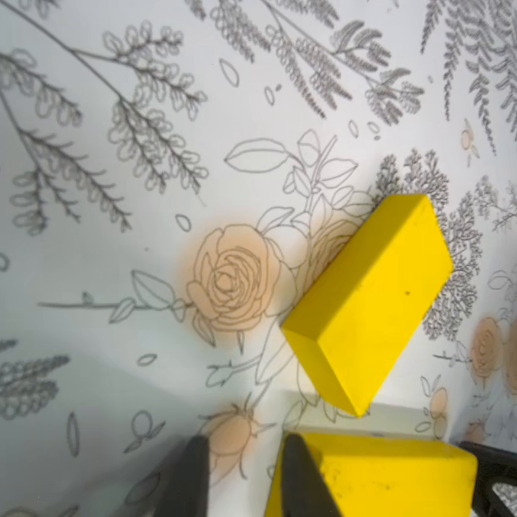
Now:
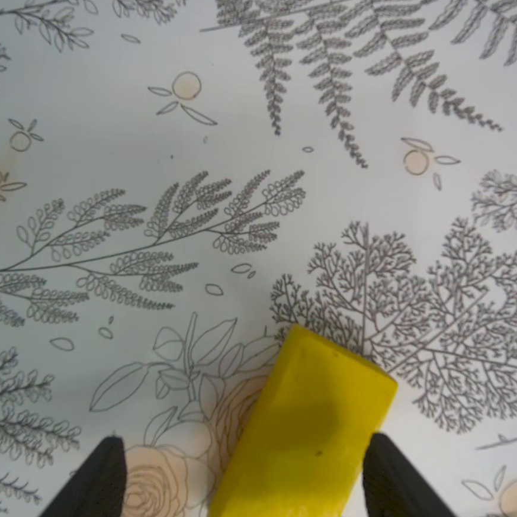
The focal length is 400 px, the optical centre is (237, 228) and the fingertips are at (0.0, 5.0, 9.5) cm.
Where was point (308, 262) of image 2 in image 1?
[406, 158]
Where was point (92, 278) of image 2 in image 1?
[280, 36]
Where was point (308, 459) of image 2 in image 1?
[399, 295]
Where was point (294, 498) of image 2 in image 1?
[380, 328]
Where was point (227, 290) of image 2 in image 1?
[360, 136]
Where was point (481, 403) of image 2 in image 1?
[443, 323]
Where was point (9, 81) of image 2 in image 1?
out of view
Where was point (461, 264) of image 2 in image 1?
[462, 222]
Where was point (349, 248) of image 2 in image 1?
[426, 167]
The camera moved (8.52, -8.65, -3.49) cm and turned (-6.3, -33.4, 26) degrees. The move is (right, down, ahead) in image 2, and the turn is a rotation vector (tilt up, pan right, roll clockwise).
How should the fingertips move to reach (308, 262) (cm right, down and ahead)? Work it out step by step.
Match in image 1: (406, 158)
Lens distortion: small
Without the rotation = (406, 158) rotated by (6.3, 33.4, -26) degrees = (729, -133)
Parallax in x = 729 - 308 = 421 px
Pixels from centre = 729 - 237 = 492 px
Depth = (focal length * move right - pixels from centre * move ahead) / parallax = (400 * 8.52 - 492 * (-3.49)) / 421 = (3408 - (-1717.08)) / 421 = 5125.08 / 421 = 12.2 cm
Right of the camera = (x - centre x) * depth / focal length = (308 - 237) * 12.2 / 400 = 2.2 cm
Down from the camera = (y - centre y) * depth / focal length = (262 - 228) * 12.2 / 400 = 1.0 cm
From the fingertips = (right, down, depth) - fingertips = (2.2, 1.0, 12.2) - (0.0, 5.0, 9.5) = (2.2, -4.0, 2.7) cm
Would the fingertips close on that exact spot? no
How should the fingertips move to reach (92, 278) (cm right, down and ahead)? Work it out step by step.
Match in image 1: (280, 36)
Lens distortion: small
Without the rotation = (280, 36) rotated by (6.3, 33.4, -26) degrees = (427, -127)
Parallax in y = -127 - 278 = -405 px
Pixels from centre = -127 - 228 = -355 px
Depth = (focal length * move down - pixels from centre * move ahead) / parallax = (400 * (-8.65) - (-355) * (-3.49)) / (-405) = (-3460 - 1238.95) / (-405) = -4698.95 / (-405) = 11.6 cm
Right of the camera = (x - centre x) * depth / focal length = (92 - 237) * 11.6 / 400 = -4.2 cm
Down from the camera = (y - centre y) * depth / focal length = (278 - 228) * 11.6 / 400 = 1.4 cm
From the fingertips = (right, down, depth) - fingertips = (-4.2, 1.4, 11.6) - (0.0, 5.0, 9.5) = (-4.2, -3.6, 2.1) cm
Would the fingertips close on that exact spot? no
